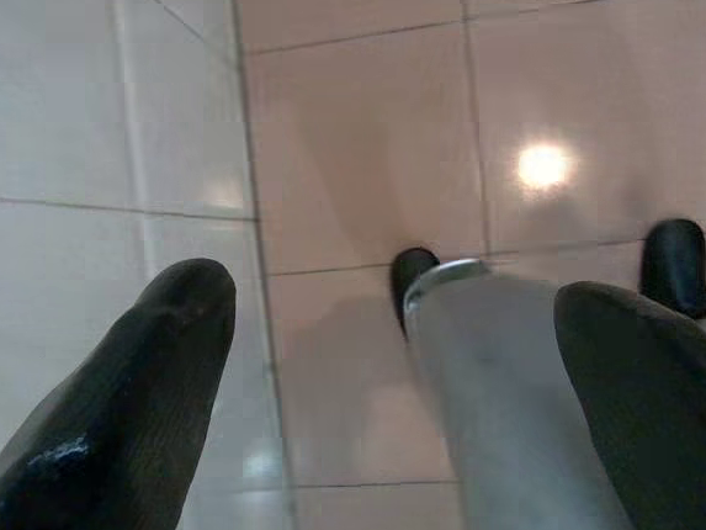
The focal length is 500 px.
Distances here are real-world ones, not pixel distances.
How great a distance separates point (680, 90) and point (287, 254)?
51.8 cm

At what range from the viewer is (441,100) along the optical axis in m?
0.61

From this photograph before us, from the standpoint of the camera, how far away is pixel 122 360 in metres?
0.07

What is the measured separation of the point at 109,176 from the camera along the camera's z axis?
0.34 meters

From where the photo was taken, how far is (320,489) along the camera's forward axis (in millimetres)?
667

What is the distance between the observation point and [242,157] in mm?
612

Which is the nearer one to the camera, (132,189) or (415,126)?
(132,189)

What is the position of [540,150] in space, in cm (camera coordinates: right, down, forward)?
(23.2, -14.1, 61.0)

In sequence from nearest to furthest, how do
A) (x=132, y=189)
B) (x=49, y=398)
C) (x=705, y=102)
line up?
(x=49, y=398)
(x=132, y=189)
(x=705, y=102)

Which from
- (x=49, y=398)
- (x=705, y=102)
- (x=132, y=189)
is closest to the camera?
(x=49, y=398)

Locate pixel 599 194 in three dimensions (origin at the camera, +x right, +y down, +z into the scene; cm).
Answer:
(30.0, -8.7, 59.9)

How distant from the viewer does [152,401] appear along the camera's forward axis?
6.4cm

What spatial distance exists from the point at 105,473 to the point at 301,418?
634 millimetres

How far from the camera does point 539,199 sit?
2.001ft

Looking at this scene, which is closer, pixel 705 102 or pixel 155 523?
pixel 155 523

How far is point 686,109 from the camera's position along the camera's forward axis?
0.58 meters

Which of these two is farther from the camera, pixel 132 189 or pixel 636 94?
pixel 636 94

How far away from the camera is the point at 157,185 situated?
1.307 ft

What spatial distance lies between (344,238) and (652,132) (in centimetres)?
39.5

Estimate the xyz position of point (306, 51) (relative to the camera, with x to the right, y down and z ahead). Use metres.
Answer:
(-0.059, -0.269, 0.627)

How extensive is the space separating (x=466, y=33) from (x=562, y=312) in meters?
0.59
